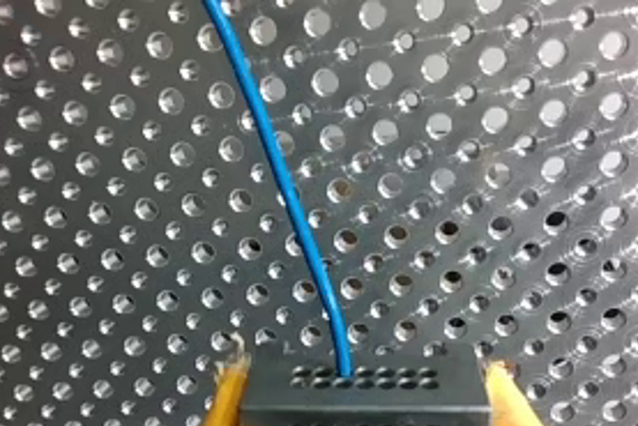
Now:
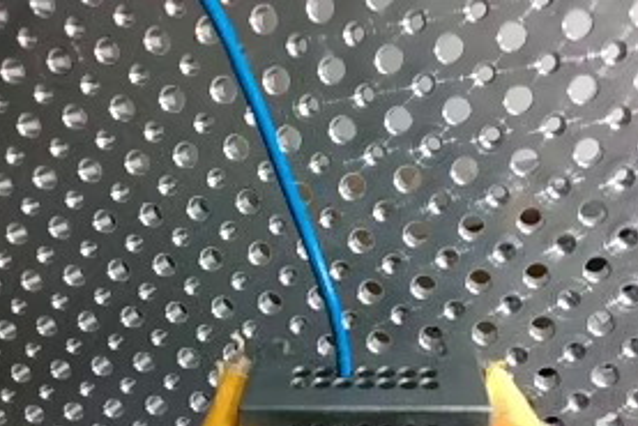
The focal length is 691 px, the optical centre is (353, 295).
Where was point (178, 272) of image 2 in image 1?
[170, 263]
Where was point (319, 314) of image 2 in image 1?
[305, 307]
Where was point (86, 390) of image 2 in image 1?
[75, 371]
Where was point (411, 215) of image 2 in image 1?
[392, 219]
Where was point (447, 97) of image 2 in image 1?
[430, 113]
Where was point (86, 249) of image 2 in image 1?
[81, 238]
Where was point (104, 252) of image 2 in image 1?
[99, 241]
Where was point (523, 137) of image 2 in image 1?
[498, 152]
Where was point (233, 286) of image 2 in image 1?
[223, 278]
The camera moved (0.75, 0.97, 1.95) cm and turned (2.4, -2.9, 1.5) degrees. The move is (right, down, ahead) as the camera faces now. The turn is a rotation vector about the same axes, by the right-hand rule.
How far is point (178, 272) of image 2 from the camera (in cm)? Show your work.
Same point in image 1: (170, 263)
Lens distortion: small
Corrected for the turn = (170, 263) rotated by (-2.4, 2.9, -1.5) degrees = (207, 296)
Disparity in x = 207 - 178 = 29 px
Pixels from centre = 207 - 353 = -146 px
Depth = (focal length · move right - pixels from centre · move ahead) / disparity = (691 · 0.75 - (-146) · 1.95) / 29 = (518.25 - (-284.7)) / 29 = 802.95 / 29 = 27.7 cm
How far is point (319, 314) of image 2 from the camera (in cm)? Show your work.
Same point in image 1: (305, 307)
Lens distortion: small
Corrected for the turn = (305, 307) rotated by (-2.4, 2.9, -1.5) degrees = (341, 337)
Disparity in y = 337 - 314 = 23 px
Pixels from centre = 337 - 295 = 42 px
Depth = (focal length · move down - pixels from centre · move ahead) / disparity = (691 · 0.97 - 42 · 1.95) / 23 = (670.27 - 81.9) / 23 = 588.37 / 23 = 25.6 cm
